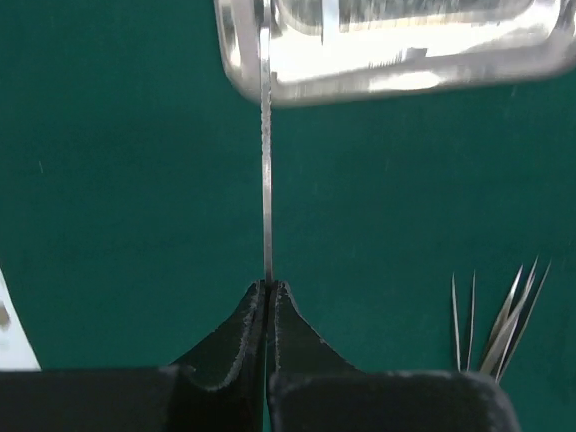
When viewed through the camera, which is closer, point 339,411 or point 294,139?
point 339,411

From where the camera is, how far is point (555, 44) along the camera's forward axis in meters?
0.260

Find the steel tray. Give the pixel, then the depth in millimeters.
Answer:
(417, 80), 258 millimeters

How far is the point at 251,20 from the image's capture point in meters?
0.241

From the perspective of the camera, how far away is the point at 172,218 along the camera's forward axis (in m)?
0.269

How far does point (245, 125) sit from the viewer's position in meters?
0.257

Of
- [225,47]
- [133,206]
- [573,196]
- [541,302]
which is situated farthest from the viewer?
[541,302]

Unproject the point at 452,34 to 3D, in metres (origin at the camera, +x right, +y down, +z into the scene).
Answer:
(0.108, -0.119, 0.253)

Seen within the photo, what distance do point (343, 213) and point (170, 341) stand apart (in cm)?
16.1

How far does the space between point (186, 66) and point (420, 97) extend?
0.155 m

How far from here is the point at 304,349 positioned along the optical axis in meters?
0.082

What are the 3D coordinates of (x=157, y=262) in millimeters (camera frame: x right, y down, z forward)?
(-92, 33, 276)

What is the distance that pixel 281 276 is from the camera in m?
0.286

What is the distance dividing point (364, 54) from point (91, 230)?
217 millimetres

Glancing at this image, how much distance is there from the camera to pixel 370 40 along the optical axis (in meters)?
0.250

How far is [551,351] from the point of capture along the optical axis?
0.327m

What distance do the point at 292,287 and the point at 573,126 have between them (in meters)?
0.236

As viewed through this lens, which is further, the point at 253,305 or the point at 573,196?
the point at 573,196
